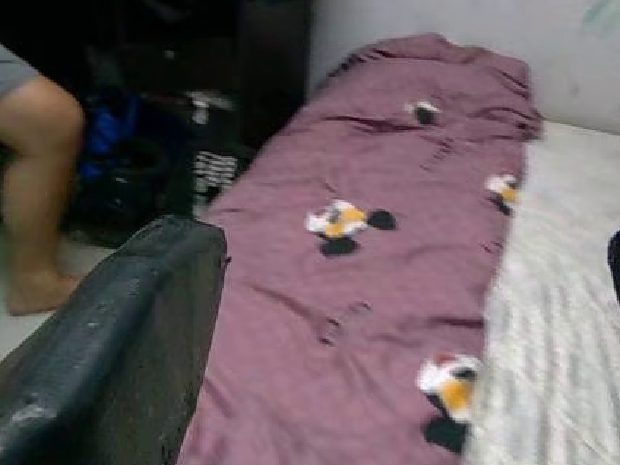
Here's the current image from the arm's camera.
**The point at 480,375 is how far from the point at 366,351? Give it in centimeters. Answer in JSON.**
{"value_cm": 12.1}

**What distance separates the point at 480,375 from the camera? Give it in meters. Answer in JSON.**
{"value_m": 0.606}

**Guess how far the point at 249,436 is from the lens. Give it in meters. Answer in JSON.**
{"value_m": 0.489}

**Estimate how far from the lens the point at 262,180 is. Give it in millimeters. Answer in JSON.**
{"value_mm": 908}

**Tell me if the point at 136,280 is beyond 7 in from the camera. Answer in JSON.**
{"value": false}

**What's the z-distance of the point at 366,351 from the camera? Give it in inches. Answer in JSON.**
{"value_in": 24.0}

